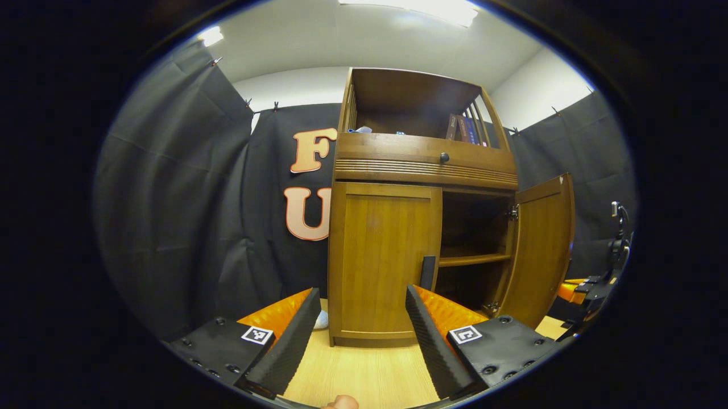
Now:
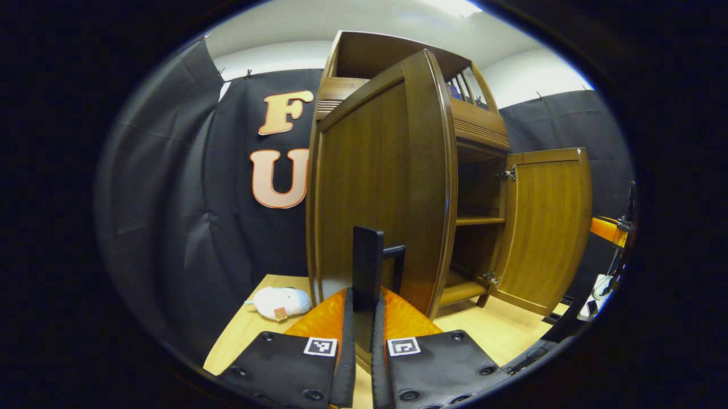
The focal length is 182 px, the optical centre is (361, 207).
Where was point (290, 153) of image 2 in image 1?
[319, 192]
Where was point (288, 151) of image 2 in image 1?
[317, 190]
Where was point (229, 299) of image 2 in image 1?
hidden
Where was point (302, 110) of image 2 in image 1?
[328, 149]
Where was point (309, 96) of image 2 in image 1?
[334, 134]
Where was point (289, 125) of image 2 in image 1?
[317, 164]
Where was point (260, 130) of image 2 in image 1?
[292, 168]
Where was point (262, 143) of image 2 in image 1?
[294, 180]
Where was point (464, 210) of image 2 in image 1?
[475, 248]
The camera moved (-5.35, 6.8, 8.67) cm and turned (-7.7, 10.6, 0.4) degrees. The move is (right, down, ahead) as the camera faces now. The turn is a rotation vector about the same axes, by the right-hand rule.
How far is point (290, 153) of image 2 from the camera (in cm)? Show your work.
In image 1: (319, 192)
Lens distortion: too large to triangulate
Depth ≈ 78.6 cm
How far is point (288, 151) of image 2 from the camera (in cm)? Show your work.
In image 1: (317, 190)
Lens distortion: too large to triangulate
Depth ≈ 78.5 cm
